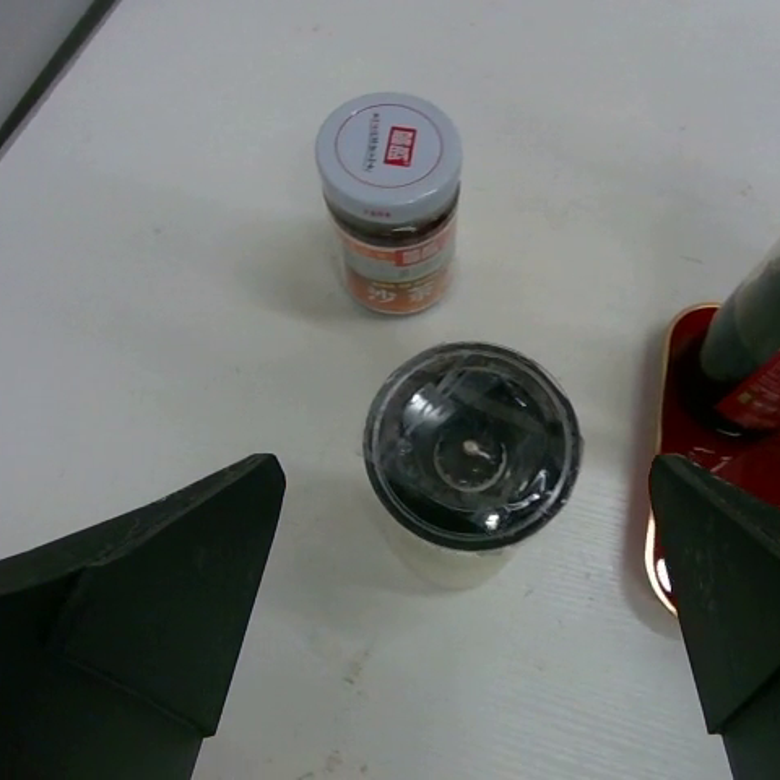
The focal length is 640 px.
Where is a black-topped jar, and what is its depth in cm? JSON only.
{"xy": [473, 459], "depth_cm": 18.1}
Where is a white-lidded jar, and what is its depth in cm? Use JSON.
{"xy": [389, 203], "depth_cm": 25.4}
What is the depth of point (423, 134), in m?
0.266
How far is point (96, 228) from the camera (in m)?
0.344
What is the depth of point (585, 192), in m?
0.382
